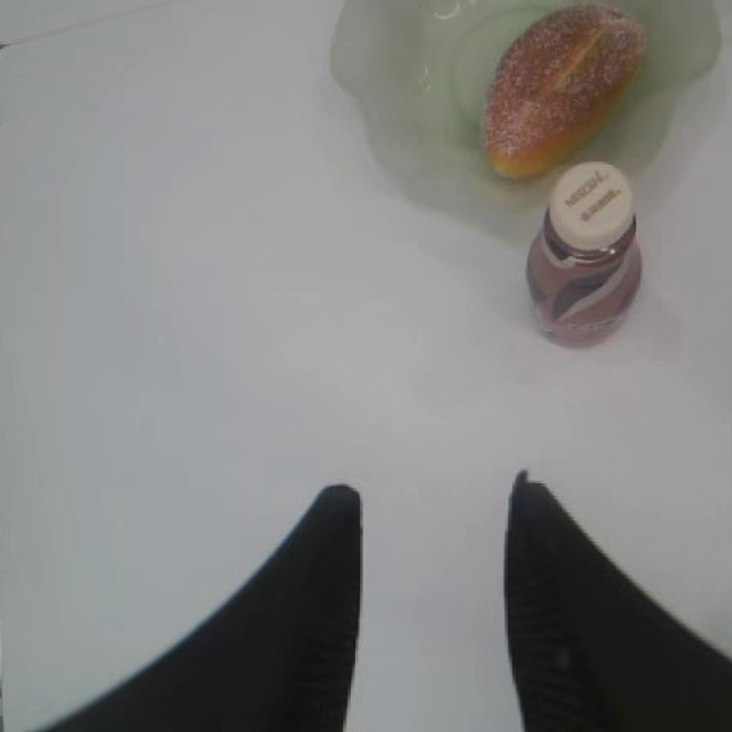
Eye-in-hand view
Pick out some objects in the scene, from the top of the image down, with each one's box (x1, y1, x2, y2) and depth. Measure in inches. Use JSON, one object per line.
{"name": "pale green bowl", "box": [331, 0, 721, 233], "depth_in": 19.0}
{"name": "bread roll", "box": [483, 5, 647, 178], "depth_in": 16.0}
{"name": "brown jar with white lid", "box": [528, 163, 642, 346], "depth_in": 12.3}

